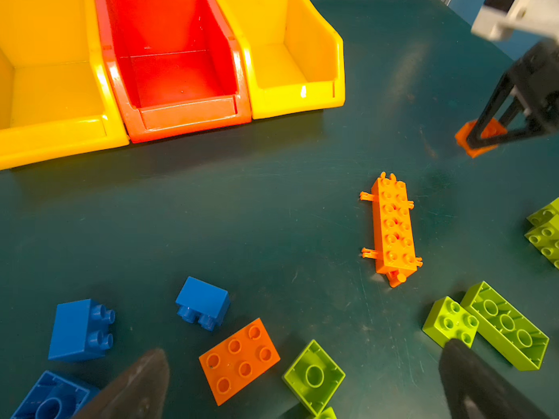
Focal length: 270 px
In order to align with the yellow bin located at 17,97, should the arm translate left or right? left
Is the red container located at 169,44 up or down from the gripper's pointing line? up
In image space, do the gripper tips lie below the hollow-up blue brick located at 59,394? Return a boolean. false
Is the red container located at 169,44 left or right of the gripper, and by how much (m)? left 0.165m
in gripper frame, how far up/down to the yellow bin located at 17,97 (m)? up 0.050m
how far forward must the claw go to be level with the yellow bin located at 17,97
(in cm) about 24.2cm
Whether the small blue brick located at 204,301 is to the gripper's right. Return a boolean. false
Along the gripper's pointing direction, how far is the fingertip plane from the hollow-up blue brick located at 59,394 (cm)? about 3.6cm
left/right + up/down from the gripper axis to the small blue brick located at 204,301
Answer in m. left 0.065m and down 0.058m
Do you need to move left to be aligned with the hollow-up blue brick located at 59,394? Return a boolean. true
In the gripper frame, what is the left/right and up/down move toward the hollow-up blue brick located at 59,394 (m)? left 0.145m and down 0.085m
